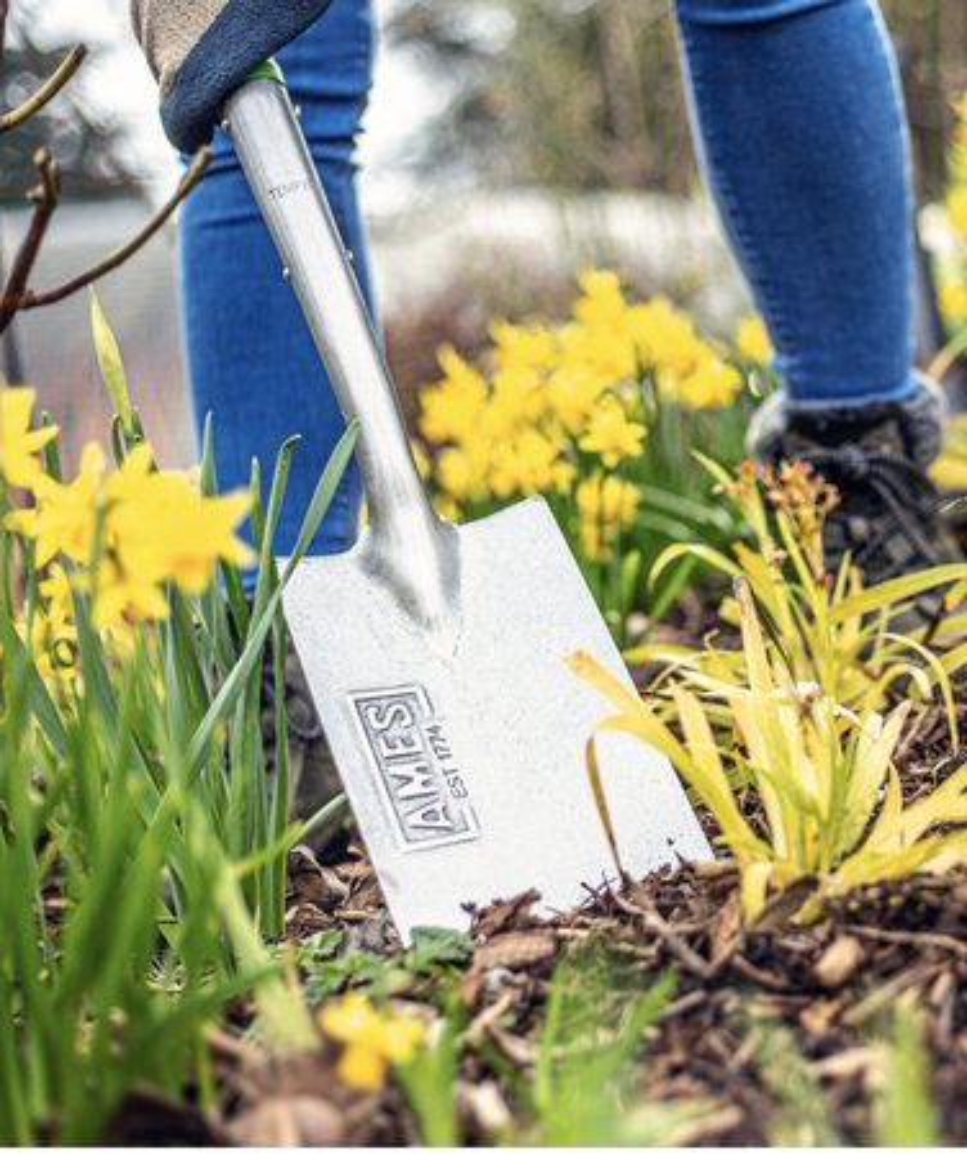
A ruler laid along the wood chip at (x=515, y=950) would read about 4 cm.
The span of the wood chip at (x=515, y=950) from edge to edge is 2 cm.
From the viewpoint of this photo, the wood chip at (x=515, y=950) is 84 cm away.
The distance of the bare tree branch at (x=124, y=248) from the wood chip at (x=515, y=950) is about 40 cm.
The scene depth at the bare tree branch at (x=124, y=248) is 81 cm.
